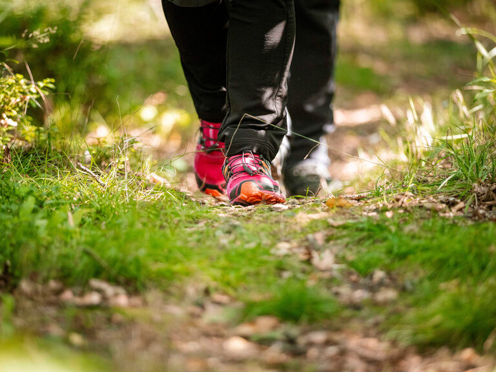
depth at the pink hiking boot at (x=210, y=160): 1217 millimeters
